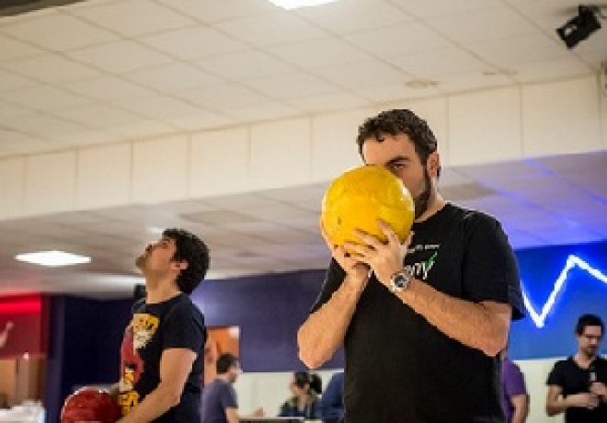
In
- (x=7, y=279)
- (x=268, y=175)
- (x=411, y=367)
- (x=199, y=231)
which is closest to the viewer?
(x=411, y=367)

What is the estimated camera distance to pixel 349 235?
217 centimetres

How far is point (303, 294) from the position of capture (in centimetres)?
1238

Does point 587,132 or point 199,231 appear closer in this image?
point 587,132

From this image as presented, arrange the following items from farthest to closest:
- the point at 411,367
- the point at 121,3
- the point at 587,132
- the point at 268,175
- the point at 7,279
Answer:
the point at 7,279 > the point at 268,175 > the point at 587,132 > the point at 121,3 > the point at 411,367

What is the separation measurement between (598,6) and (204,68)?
93.2 inches

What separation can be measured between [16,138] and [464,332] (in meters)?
6.54

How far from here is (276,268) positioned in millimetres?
12328

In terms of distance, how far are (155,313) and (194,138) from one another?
4259mm

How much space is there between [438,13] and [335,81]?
1.34 meters

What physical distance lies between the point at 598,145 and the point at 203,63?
2504mm

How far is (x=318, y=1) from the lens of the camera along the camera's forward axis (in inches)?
212

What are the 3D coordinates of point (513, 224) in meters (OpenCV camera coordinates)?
(1.88, 0.12, 9.41)

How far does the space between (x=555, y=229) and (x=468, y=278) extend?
7563 mm

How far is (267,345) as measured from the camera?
1259 cm

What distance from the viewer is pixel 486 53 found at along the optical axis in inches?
244

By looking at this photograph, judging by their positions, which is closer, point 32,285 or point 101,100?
point 101,100

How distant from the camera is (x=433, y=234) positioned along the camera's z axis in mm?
2428

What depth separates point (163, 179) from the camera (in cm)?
831

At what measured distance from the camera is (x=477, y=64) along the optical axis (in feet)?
21.0

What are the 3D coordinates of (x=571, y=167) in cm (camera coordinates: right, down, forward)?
(182, -30, 715)

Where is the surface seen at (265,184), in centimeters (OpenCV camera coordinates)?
(-29, -20, 785)
